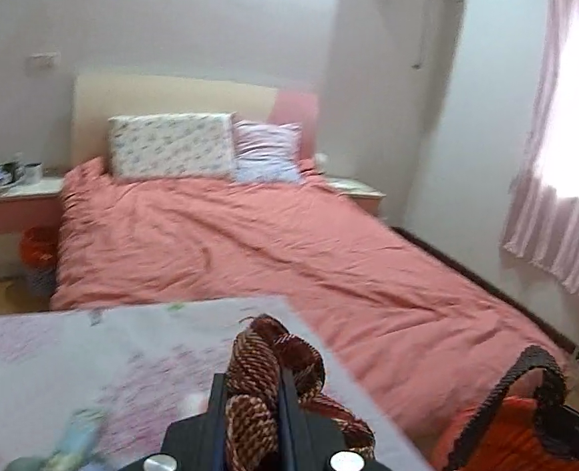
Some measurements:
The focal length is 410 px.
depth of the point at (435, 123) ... 3.2 m.
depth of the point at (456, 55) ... 2.9 m.
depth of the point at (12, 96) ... 1.8 m.
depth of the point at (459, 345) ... 1.1 m.
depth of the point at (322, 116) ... 2.8 m.
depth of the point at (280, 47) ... 2.4 m.
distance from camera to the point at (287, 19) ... 2.4 m.
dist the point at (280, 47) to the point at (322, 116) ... 0.6 m.
